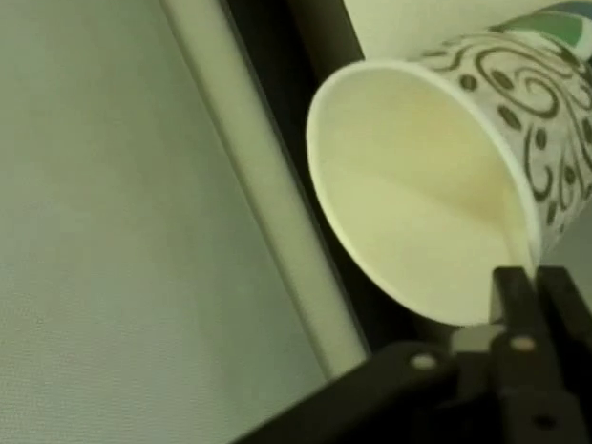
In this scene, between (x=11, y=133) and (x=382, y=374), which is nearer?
(x=382, y=374)

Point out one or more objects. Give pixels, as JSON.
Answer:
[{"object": "tilted paper cup", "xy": [487, 154]}, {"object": "pale spoon", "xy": [517, 231]}]

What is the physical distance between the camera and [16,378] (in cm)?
23.9

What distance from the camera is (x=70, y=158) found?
0.276m

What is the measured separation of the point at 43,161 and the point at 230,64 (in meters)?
0.128

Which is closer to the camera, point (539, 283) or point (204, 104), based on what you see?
point (539, 283)

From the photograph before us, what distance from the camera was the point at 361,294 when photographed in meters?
0.410

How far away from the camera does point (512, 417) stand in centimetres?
9.4

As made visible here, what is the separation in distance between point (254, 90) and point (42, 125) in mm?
128

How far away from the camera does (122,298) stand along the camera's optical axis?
0.916ft

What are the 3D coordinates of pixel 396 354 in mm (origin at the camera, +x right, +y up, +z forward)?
(17, -23, 119)

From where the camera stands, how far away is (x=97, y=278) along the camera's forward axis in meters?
0.273

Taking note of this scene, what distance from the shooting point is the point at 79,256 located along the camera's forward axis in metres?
0.269

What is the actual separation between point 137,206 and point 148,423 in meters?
0.086

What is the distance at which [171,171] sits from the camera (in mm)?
319

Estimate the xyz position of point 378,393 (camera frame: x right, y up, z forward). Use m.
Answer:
(0.013, -0.027, 0.108)

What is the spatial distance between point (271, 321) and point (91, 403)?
4.41 inches

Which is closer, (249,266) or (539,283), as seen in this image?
(539,283)
